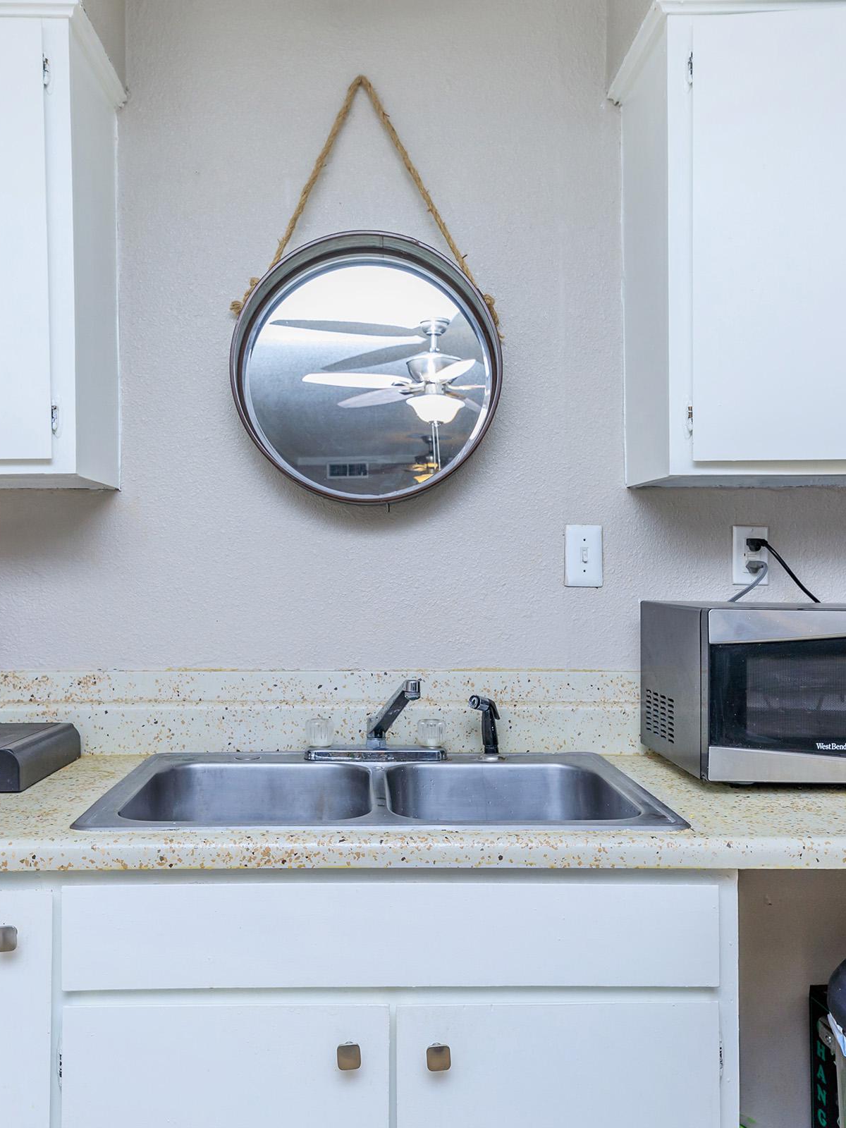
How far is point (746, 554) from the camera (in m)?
1.739
